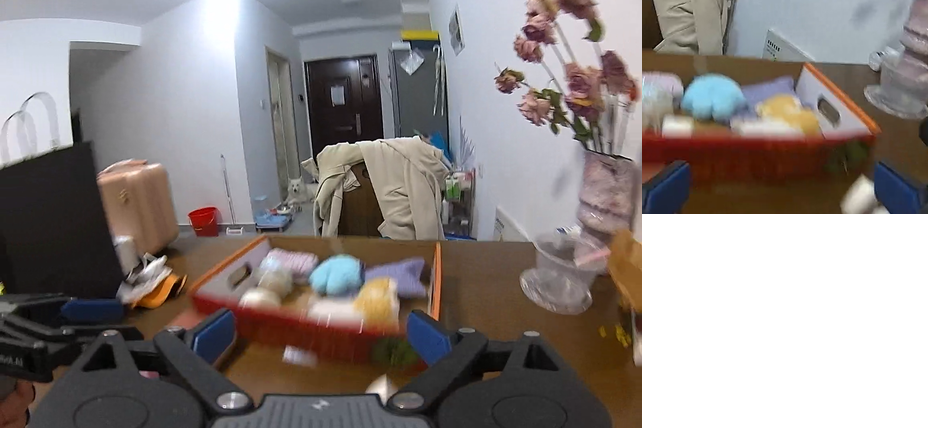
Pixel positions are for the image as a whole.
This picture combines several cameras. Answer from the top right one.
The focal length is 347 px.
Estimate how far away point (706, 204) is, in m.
0.326
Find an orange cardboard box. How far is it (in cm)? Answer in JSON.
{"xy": [721, 147], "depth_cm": 32.4}
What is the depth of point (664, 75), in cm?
49.2
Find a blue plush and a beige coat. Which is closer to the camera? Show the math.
Blue plush: pixel (714, 97), depth ≈ 47.2 cm
Beige coat: pixel (665, 0), depth ≈ 108.1 cm
Comparison: 47.2 < 108.1
Answer: blue plush
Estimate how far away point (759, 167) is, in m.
0.352
